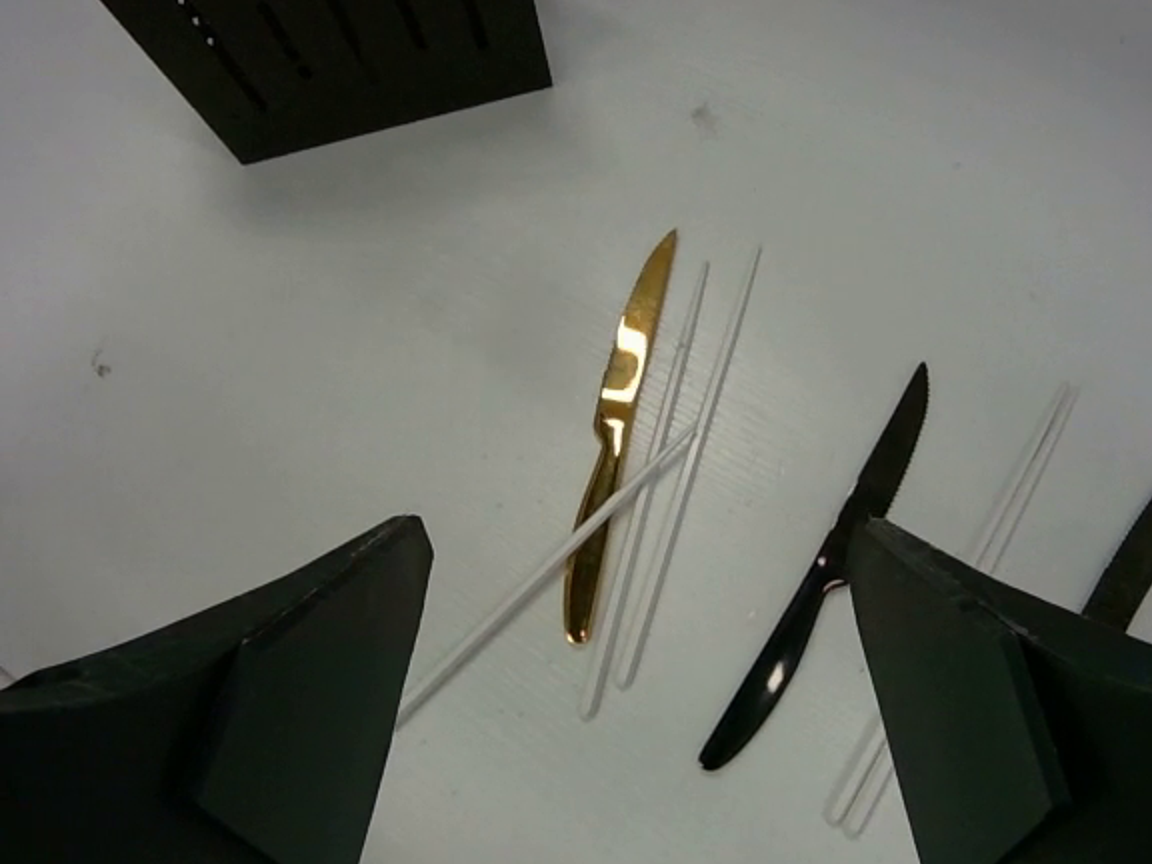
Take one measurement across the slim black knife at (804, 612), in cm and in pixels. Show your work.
Actual span: about 19.8 cm
Edge pixels: (716, 769), (927, 395)
Span in the image = sqrt((927 - 716)^2 + (769 - 395)^2) = 429 px
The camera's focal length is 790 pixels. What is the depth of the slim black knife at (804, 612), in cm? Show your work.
Distance from the camera = focal length * actual span / span in the image = 790 * 19.8 / 429 = 36.5 cm
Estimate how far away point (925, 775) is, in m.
0.108
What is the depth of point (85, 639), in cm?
37.0
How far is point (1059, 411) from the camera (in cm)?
37.6
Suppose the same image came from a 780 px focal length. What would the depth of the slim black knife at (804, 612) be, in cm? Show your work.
Distance from the camera = focal length * actual span / span in the image = 780 * 19.8 / 429 = 36.0 cm
